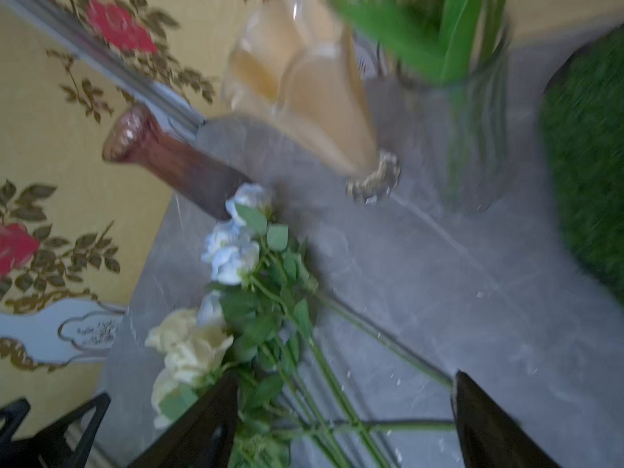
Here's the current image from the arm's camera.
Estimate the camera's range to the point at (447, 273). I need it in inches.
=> 12.1 inches, roughly.
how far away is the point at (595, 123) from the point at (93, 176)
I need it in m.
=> It comes to 0.893 meters.
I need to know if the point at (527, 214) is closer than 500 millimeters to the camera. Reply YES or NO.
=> YES.
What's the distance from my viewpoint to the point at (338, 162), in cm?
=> Estimated at 31.0 centimeters.
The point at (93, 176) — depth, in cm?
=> About 66.4 centimeters.
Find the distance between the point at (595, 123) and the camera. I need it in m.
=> 0.239 meters, roughly.
